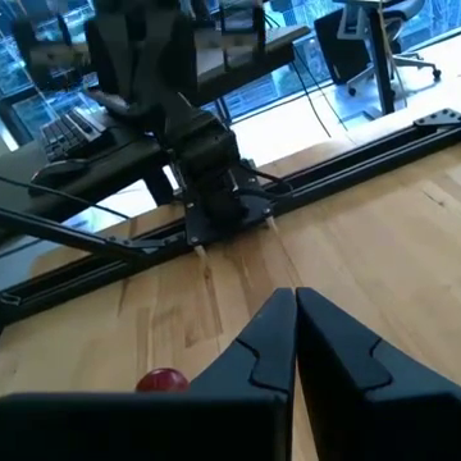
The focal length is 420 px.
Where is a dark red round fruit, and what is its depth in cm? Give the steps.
Pixel: (165, 379)
Edges: (140, 379), (186, 379)
Size in pixels = 186 - 140 = 46 px
Physical size ≈ 4.0 cm
Depth = focal length × physical size / size in pixels = 420 × 4.0 / 46 = 36.5 cm
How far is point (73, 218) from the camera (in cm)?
80.3
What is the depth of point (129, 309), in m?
0.53
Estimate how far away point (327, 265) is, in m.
0.48
